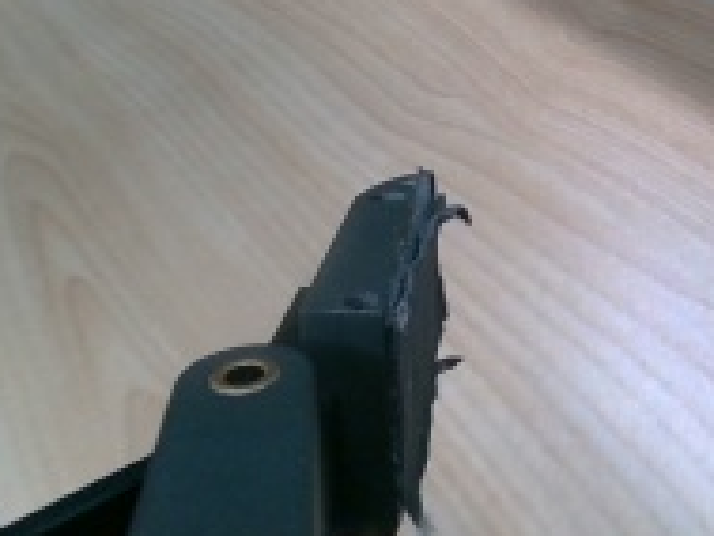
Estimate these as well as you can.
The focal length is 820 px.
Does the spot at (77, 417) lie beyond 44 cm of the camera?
nope
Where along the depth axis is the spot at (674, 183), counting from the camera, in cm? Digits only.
20.8
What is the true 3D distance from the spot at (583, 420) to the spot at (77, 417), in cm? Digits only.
15.0
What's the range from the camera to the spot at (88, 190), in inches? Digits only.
12.6
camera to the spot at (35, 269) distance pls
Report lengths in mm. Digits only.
306
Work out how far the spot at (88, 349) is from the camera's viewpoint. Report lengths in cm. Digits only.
27.4
